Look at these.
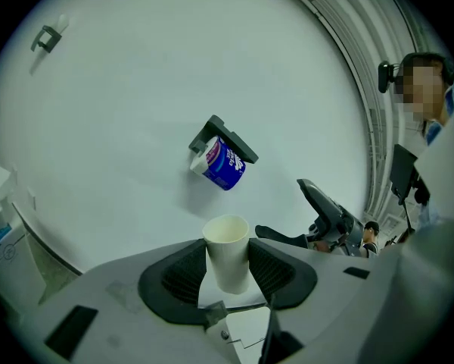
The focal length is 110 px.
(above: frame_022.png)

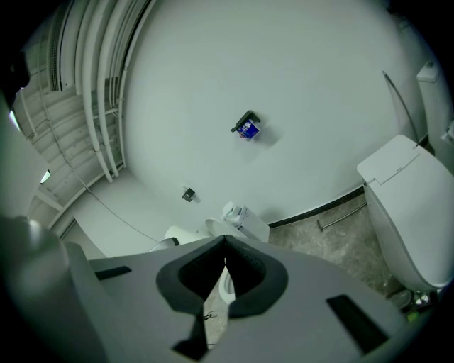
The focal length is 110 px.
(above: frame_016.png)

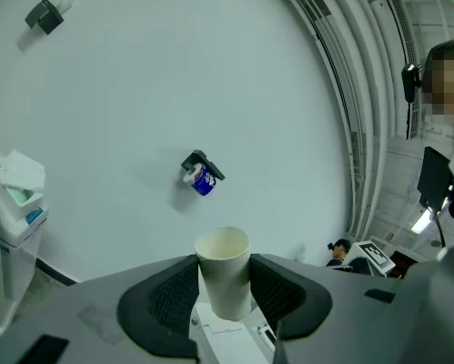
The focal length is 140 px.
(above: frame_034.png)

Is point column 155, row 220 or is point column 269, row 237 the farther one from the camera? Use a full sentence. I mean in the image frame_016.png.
Of point column 155, row 220 and point column 269, row 237, the more remote from the camera is point column 155, row 220.
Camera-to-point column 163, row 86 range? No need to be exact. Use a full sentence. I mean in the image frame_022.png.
Point column 163, row 86 has a depth from the camera of 0.25m.
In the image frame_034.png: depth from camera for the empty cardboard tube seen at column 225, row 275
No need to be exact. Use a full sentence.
Measured from the camera, the empty cardboard tube seen at column 225, row 275 is 0.09m away.
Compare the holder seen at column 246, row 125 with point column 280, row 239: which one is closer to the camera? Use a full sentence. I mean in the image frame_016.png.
Between the holder seen at column 246, row 125 and point column 280, row 239, the one more in the foreground is the holder seen at column 246, row 125.
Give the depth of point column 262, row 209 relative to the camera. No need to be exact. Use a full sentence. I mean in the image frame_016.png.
Seen from the camera, point column 262, row 209 lies at a depth of 1.09m.
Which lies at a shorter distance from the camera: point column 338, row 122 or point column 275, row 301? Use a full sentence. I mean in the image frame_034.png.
Of point column 338, row 122 and point column 275, row 301, the lower depth value goes to point column 275, row 301.
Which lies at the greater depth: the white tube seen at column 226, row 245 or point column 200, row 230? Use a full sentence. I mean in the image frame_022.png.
Of the pair the white tube seen at column 226, row 245 and point column 200, row 230, the one farther out is point column 200, row 230.
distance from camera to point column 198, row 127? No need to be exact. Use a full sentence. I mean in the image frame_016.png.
The estimated depth of point column 198, row 127 from the camera is 0.80m.
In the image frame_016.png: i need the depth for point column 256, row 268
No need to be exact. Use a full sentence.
Measured from the camera, point column 256, row 268 is 0.06m away.
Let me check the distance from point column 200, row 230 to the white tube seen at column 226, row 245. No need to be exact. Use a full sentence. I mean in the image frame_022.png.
The actual distance between point column 200, row 230 and the white tube seen at column 226, row 245 is close to 0.38m.
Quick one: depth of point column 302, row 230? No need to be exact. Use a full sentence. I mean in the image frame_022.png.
In camera coordinates, point column 302, row 230 has a depth of 0.67m.
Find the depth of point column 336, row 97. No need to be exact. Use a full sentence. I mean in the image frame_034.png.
Relative to the camera, point column 336, row 97 sits at a depth of 1.13m.
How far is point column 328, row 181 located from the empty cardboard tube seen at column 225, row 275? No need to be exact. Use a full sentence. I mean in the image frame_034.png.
Taking depth into account, point column 328, row 181 and the empty cardboard tube seen at column 225, row 275 are 1.74m apart.
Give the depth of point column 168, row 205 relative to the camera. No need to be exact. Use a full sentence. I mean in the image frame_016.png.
The distance from the camera to point column 168, row 205 is 1.99m.
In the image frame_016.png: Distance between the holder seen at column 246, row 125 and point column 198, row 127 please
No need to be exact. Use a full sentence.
The Euclidean distance from the holder seen at column 246, row 125 to point column 198, row 127 measures 0.43m.
